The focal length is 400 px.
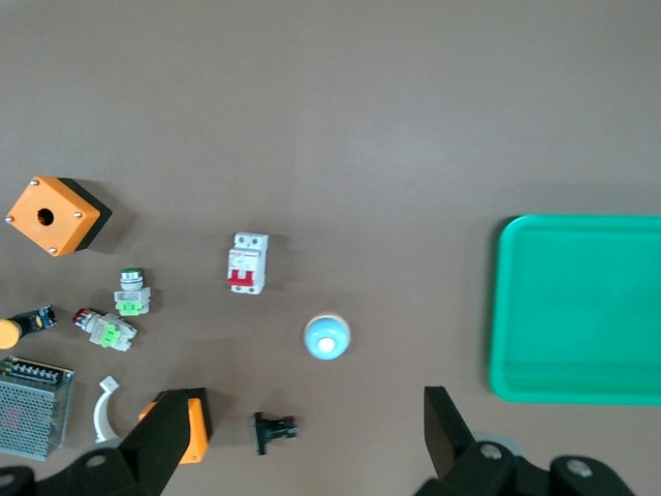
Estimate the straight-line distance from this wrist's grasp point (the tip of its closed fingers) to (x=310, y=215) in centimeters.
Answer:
40.6

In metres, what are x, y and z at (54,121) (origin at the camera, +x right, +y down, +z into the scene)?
(-0.382, -0.176, 0.543)

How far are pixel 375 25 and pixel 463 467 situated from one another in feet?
1.783

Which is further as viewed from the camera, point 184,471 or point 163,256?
point 184,471

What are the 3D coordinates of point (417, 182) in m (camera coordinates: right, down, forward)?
(0.116, -0.092, 0.546)

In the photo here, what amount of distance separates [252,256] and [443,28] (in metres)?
0.385

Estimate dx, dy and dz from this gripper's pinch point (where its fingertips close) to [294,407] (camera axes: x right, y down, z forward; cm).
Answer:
(-4.6, 17.8, 43.5)

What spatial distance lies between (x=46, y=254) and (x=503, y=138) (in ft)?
2.169

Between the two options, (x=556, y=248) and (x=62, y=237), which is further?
(x=556, y=248)

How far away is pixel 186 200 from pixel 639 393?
69.5cm

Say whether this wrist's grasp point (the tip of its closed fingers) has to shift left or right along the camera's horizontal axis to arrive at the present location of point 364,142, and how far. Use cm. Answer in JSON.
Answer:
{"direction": "right", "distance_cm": 5.3}

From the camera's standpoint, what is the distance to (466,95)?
527mm

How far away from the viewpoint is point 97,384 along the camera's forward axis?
1.965 ft

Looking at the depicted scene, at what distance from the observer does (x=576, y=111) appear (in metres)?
0.527

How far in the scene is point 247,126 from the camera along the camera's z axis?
1.769ft

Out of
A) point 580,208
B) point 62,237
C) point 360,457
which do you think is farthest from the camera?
point 360,457

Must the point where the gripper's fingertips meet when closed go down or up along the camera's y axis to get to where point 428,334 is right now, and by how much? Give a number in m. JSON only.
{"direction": "down", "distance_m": 0.063}

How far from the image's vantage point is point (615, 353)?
572mm

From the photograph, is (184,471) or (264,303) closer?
(264,303)

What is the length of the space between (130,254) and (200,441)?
0.282 meters

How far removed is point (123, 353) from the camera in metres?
0.591

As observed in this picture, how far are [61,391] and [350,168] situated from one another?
20.75 inches

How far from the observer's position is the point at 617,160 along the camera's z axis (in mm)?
536

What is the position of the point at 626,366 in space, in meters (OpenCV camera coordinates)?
(0.426, 0.169, 0.575)

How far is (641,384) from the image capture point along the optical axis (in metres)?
0.570

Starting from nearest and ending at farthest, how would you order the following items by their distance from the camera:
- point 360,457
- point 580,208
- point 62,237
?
point 62,237 < point 580,208 < point 360,457

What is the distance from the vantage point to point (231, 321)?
58.1 cm
